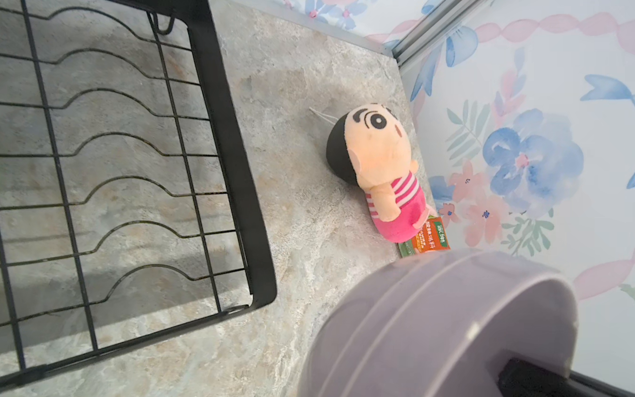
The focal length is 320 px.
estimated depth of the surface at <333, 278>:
39 cm
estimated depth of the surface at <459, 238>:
60 cm
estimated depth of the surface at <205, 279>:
30 cm
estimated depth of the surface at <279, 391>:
30 cm
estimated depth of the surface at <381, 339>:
7 cm
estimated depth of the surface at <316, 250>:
38 cm
